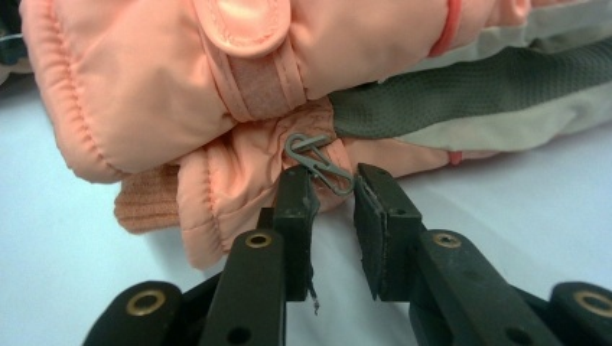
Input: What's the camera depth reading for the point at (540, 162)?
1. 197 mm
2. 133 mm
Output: 2.
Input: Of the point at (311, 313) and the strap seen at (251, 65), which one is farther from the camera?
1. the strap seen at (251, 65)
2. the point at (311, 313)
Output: 2.
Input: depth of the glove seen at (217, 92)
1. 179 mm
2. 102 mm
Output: 2.
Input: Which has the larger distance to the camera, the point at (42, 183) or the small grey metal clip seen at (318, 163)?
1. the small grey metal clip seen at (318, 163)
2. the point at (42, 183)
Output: 2.
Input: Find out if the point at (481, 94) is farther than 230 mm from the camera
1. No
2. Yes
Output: 1.
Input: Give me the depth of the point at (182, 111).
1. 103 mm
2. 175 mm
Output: 1.
